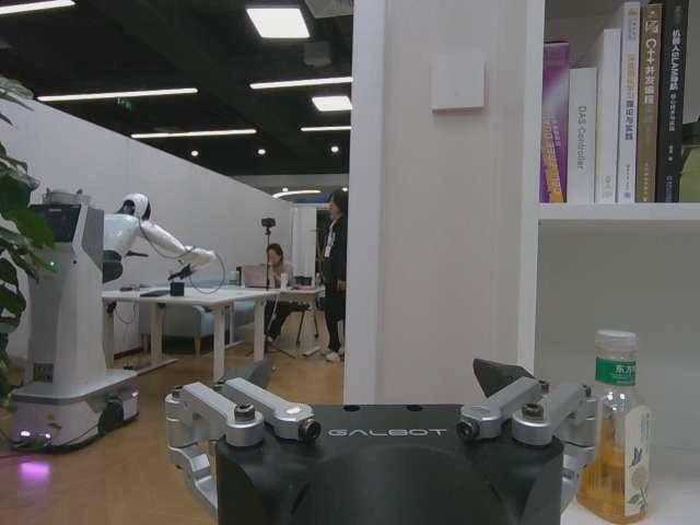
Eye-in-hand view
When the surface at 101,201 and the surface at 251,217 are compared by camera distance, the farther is the surface at 251,217.
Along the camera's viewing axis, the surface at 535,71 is 0.5 m out.
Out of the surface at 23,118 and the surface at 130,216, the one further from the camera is the surface at 23,118.
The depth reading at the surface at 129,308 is 4.1 m.
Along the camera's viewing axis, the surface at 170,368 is 3.8 m out.
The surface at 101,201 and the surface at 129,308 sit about 1.0 m from each other.
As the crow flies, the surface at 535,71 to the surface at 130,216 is 2.7 m.
